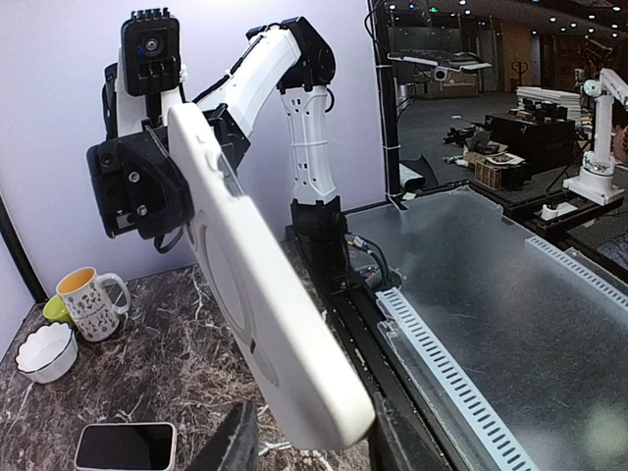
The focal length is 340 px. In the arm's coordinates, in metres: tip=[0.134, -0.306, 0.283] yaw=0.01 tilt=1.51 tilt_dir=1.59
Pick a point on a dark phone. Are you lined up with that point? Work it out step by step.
Dark phone: at (138, 446)
Going straight down, the gripper lands at: (314, 415)
Error right in the image ≈ -0.257 m
Error up in the image ≈ 0.115 m (measured in the arm's xy plane; from this camera angle, the point appears below the landing spot)
Image right, in the arm's axes = (cos(yaw), sin(yaw)) = (cos(0.01), sin(0.01)) = (1.000, 0.010)
Image up, in the arm's axes = (-sin(yaw), cos(yaw)) = (-0.010, 1.000)
Move = error right × image right + error up × image up = -0.257 × (1.000, 0.010) + 0.115 × (-0.010, 1.000) = (-0.258, 0.112) m
Target = tip + move = (0.134, -0.306) + (-0.258, 0.112) = (-0.124, -0.194) m
Distance to move = √((-0.258)² + 0.112²) = 0.281 m
Lined up (within 0.02 m)? 0.281 ≥ 0.02, so no
